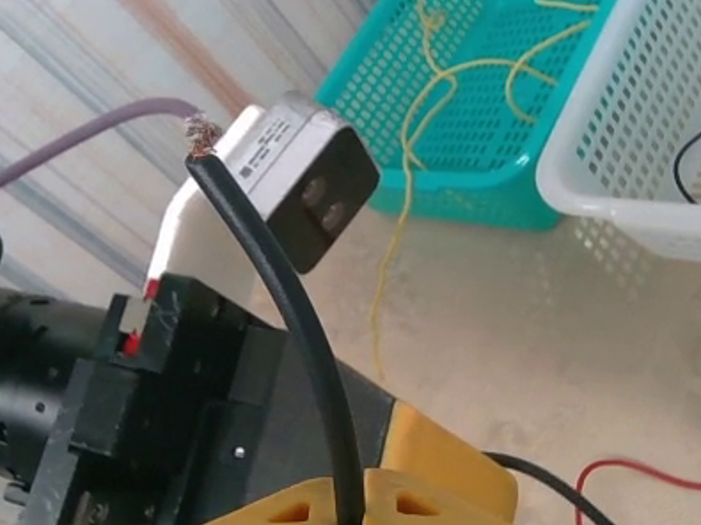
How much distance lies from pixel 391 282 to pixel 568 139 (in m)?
0.22

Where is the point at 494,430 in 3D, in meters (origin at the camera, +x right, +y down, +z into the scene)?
(0.095, 0.111, 0.461)

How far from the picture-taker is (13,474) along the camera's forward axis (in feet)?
0.64

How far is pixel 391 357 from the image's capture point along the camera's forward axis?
1.804 ft

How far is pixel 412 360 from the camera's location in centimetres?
53.5

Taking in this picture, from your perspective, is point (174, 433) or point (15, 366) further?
point (15, 366)

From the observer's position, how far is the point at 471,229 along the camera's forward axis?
579mm

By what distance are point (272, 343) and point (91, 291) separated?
23.95 inches

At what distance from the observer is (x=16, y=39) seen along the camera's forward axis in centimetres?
64.7

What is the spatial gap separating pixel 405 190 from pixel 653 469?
0.782 feet

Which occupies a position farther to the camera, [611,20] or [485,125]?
[485,125]

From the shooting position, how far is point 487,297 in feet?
1.74

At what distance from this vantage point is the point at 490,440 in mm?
458

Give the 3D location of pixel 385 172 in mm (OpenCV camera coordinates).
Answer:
(26, -65, 510)

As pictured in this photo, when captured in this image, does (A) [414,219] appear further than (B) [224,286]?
Yes

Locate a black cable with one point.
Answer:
(299,325)

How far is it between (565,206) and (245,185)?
253 millimetres

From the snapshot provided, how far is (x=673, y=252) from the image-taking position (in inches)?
17.20
